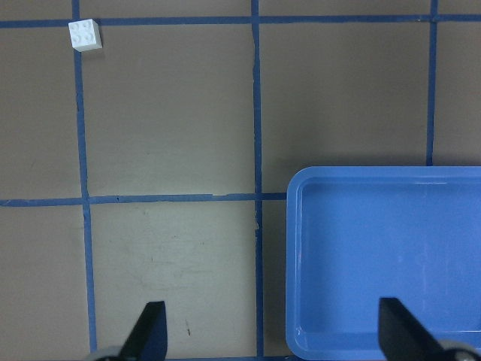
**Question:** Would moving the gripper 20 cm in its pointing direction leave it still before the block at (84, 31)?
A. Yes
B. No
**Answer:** A

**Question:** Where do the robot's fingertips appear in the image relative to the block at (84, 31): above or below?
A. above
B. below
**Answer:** B

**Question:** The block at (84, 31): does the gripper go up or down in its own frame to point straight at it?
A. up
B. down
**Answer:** A

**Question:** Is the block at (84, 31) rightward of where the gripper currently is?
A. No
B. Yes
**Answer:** A

